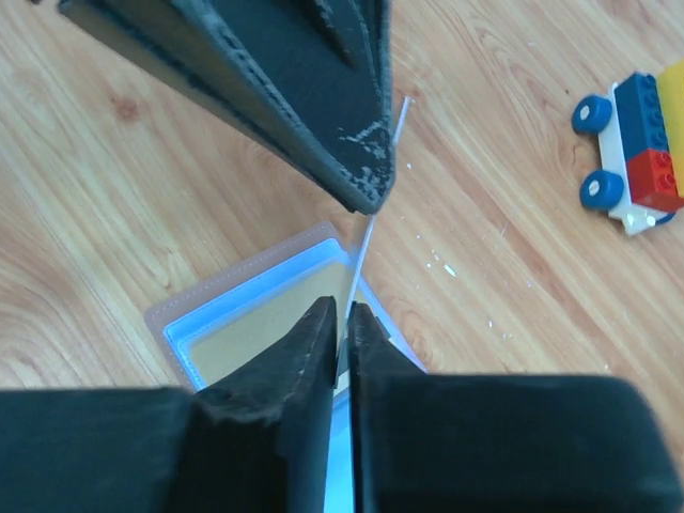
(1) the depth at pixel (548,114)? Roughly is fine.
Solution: 34 cm
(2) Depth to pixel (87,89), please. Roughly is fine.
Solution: 24 cm
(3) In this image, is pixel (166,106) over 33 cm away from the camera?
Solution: no
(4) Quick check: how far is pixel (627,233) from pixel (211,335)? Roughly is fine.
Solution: 28 cm
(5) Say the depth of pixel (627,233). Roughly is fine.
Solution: 30 cm
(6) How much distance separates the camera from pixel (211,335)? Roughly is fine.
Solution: 21 cm
